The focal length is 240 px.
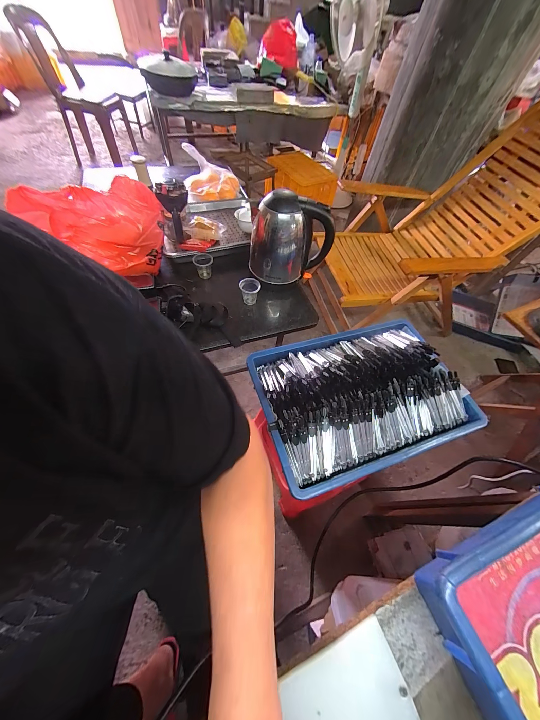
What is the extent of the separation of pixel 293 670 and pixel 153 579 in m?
0.185

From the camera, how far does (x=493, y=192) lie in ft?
3.098

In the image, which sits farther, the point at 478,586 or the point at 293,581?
the point at 293,581

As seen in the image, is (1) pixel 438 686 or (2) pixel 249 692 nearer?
(2) pixel 249 692

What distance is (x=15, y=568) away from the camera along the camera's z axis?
145 mm

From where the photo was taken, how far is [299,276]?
656 millimetres

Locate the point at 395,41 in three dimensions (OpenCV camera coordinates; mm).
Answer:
(625, -1589, 1203)

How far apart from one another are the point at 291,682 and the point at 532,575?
28.5cm

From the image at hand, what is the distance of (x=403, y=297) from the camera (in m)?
0.943

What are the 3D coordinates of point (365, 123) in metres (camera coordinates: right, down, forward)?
(0.646, -1.594, 1.621)

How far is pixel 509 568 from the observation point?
27.4 centimetres

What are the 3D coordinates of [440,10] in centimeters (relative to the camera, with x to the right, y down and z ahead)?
(52.6, -108.0, 74.4)

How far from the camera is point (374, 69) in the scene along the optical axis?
4.654 ft

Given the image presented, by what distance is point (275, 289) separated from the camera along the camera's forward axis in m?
0.672

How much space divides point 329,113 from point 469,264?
1.478m

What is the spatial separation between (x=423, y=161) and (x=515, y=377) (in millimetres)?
1024

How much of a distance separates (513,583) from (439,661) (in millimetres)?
118

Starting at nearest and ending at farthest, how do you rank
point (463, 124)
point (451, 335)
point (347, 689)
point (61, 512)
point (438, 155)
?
1. point (61, 512)
2. point (347, 689)
3. point (463, 124)
4. point (438, 155)
5. point (451, 335)

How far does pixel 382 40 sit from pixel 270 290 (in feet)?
6.024

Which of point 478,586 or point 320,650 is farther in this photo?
point 478,586

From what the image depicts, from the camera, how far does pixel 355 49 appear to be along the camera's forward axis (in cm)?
125.0

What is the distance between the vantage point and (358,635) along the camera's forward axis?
24.0 centimetres

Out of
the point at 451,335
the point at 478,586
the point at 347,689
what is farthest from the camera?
the point at 451,335
